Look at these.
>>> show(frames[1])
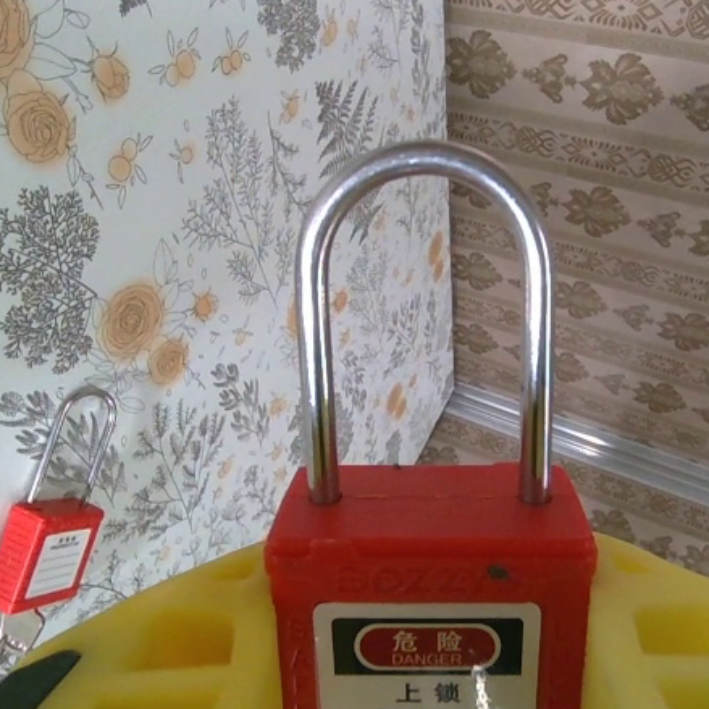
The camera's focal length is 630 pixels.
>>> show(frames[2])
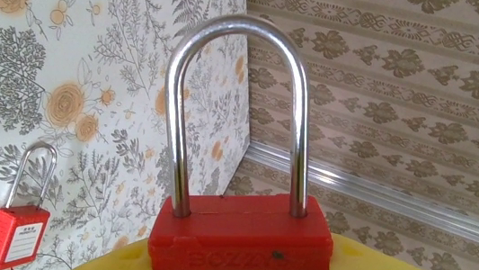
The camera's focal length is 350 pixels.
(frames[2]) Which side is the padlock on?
left

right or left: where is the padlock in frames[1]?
left

